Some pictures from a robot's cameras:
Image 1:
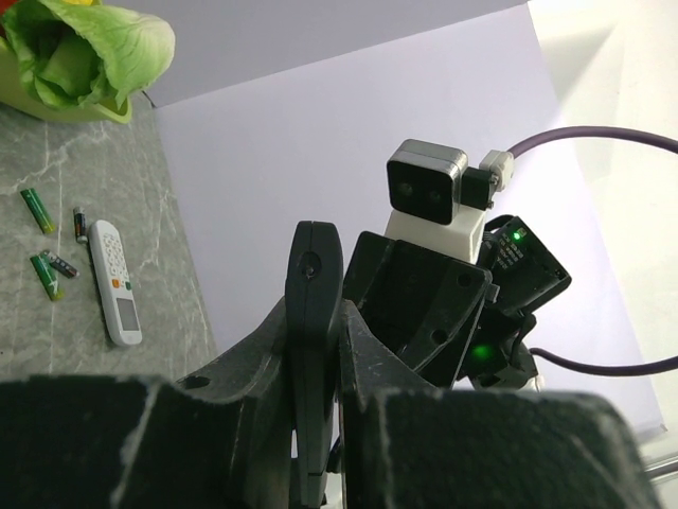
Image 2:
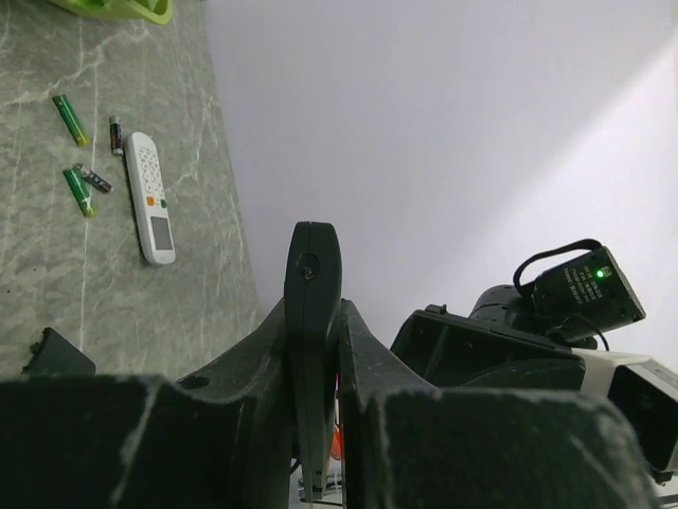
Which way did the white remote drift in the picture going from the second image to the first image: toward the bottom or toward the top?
toward the bottom
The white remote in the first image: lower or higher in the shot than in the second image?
lower
